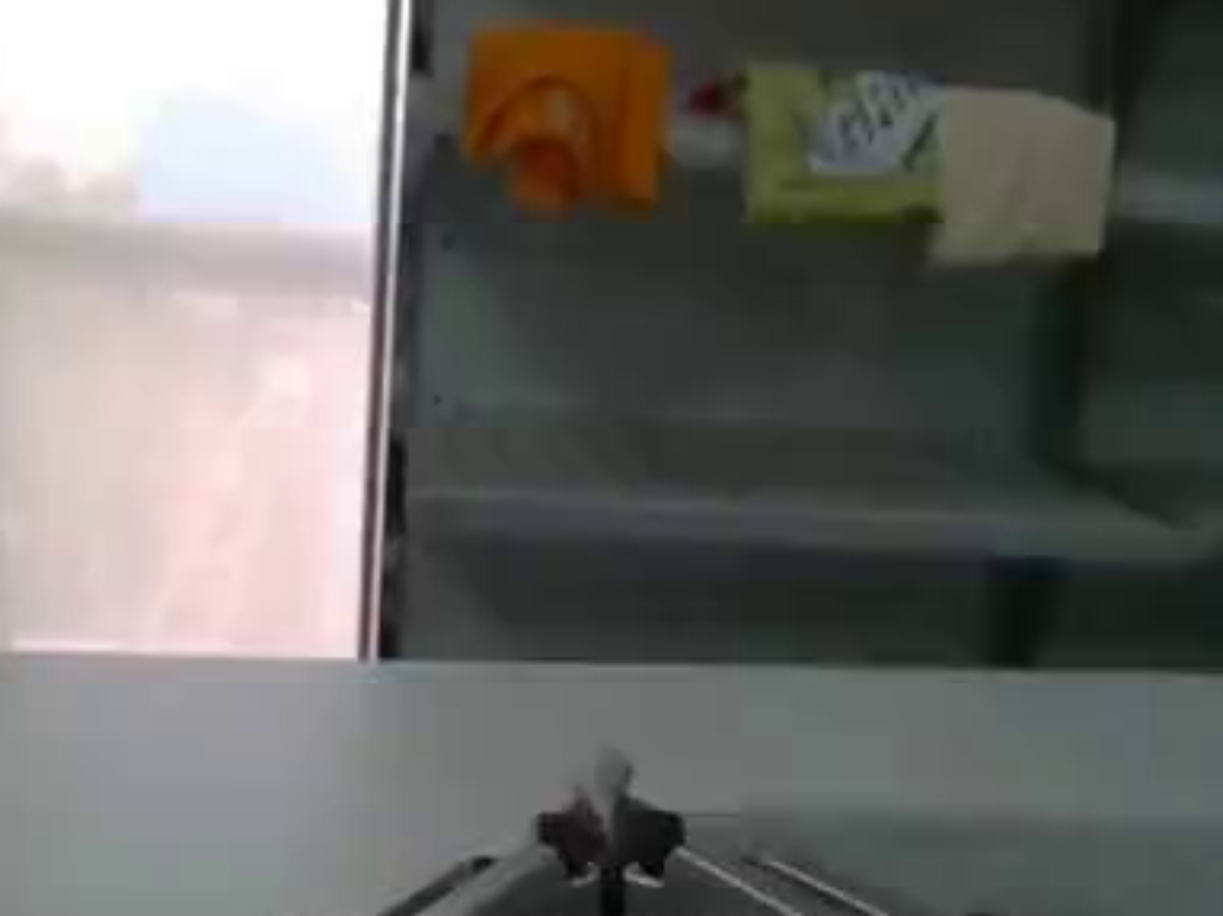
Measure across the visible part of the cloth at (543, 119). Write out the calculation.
True size: about 17.8 cm
Edges: (464, 119), (662, 119)
Size in the image = 662 - 464 = 198 px
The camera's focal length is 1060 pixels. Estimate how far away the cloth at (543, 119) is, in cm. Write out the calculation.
Distance = focal length * true size / size in the image = 1060 * 17.8 / 198 = 95.3 cm
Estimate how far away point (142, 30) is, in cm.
138.7
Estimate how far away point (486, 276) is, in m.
1.330
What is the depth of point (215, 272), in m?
1.484
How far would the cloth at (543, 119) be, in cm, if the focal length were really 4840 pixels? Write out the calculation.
Distance = focal length * true size / size in the image = 4840 * 17.8 / 198 = 435.1 cm
